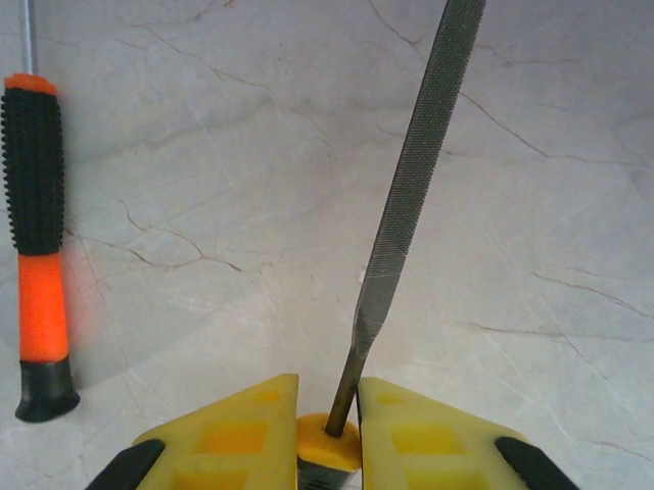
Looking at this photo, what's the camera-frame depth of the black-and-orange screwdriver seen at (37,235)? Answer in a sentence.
From where the picture was taken, the black-and-orange screwdriver seen at (37,235) is about 10.7 centimetres away.
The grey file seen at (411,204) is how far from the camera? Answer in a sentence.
The picture puts the grey file seen at (411,204) at a depth of 8.0 centimetres.
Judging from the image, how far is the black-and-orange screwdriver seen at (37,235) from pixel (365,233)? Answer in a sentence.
The distance from the black-and-orange screwdriver seen at (37,235) to pixel (365,233) is 8.8 centimetres.
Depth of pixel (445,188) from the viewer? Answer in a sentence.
Pixel (445,188) appears at a camera distance of 10.7 centimetres.
